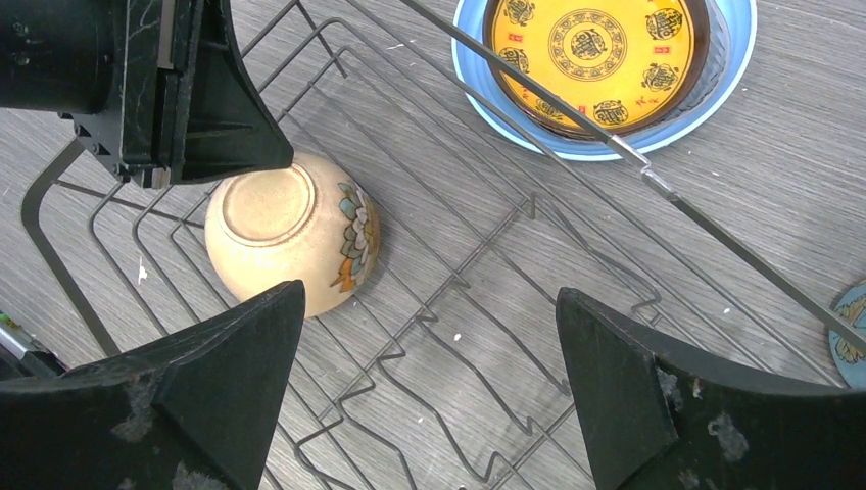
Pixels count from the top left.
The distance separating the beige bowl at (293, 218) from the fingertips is 139 millimetres.
